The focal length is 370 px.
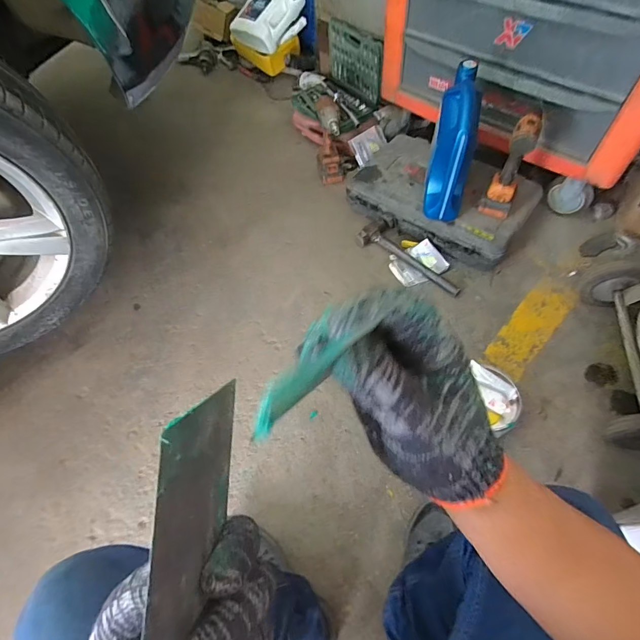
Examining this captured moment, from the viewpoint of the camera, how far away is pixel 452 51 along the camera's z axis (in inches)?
38.28

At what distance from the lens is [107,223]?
0.77 metres

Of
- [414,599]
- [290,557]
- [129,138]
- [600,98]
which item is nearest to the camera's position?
[414,599]

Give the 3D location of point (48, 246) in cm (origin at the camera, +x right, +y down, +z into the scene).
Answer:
(-52.9, -14.3, 72.6)

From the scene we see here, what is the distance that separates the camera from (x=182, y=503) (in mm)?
176

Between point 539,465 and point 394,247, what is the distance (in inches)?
25.66

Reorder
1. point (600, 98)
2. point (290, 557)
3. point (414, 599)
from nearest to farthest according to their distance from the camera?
point (414, 599) < point (290, 557) < point (600, 98)

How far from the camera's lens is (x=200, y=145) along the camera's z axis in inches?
56.48

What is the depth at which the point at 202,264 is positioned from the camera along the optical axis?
109.9 centimetres

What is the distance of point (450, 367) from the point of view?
18.9cm

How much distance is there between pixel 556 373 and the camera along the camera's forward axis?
0.88m

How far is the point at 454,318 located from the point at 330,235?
1.448 ft

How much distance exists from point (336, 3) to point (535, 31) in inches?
25.54

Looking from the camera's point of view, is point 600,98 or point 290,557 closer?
point 290,557

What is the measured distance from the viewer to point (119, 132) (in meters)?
1.41

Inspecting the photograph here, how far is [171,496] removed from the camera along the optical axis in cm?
16.5

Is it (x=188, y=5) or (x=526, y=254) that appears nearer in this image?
(x=188, y=5)

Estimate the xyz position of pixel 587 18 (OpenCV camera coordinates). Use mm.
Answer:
(527, -594, 733)

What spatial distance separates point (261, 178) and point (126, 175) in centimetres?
49.1

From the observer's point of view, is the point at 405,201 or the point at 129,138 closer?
the point at 405,201

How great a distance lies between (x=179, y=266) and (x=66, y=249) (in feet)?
1.23

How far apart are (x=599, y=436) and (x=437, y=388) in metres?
0.79

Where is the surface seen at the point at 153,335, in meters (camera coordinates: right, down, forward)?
(-0.445, 0.041, 0.998)
